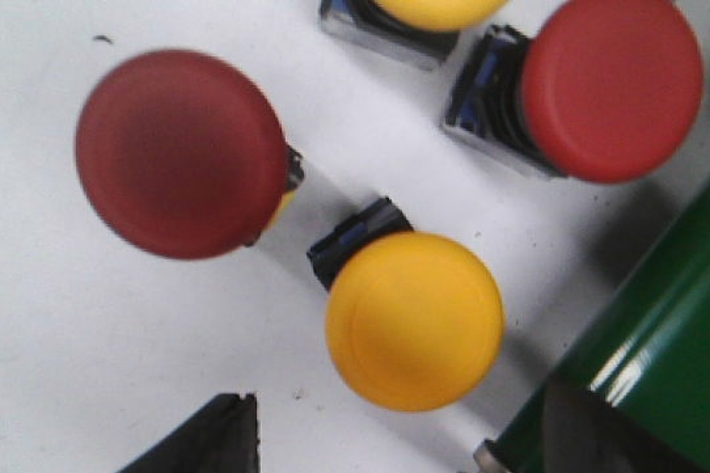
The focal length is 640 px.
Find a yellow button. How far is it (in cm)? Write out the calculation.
Pixel: (415, 313)
Edge pixels: (415, 232), (415, 410)
Size in pixels = 410 − 232 = 178 px
Actual size ≈ 3.8 cm
Depth = focal length × actual size / size in pixels = 640 × 3.8 / 178 = 13.7 cm
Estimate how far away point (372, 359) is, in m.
0.133
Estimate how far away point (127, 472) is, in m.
0.087
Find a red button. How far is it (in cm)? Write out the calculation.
Pixel: (182, 163)
Edge pixels: (76, 153), (286, 153)
Size in pixels = 286 − 76 = 210 px
Actual size ≈ 3.8 cm
Depth = focal length × actual size / size in pixels = 640 × 3.8 / 210 = 11.6 cm
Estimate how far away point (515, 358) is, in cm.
22.0
